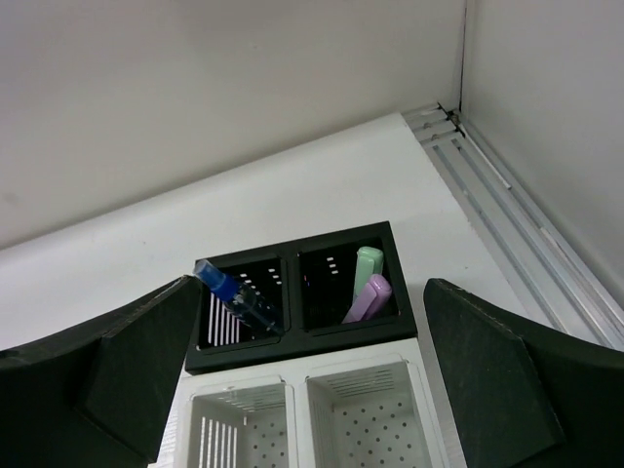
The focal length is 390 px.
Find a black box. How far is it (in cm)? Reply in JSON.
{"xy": [304, 275], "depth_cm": 34.7}
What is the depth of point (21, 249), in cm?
63.0
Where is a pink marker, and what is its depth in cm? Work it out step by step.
Pixel: (375, 292)
Edges: (358, 297), (379, 310)
Size in the image = sqrt((379 - 358)^2 + (310 - 297)^2) = 25 px
True size ≈ 2.1 cm
Distance = focal length * true size / size in the image = 390 * 2.1 / 25 = 32.8 cm
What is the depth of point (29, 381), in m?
0.06
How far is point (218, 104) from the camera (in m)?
0.53
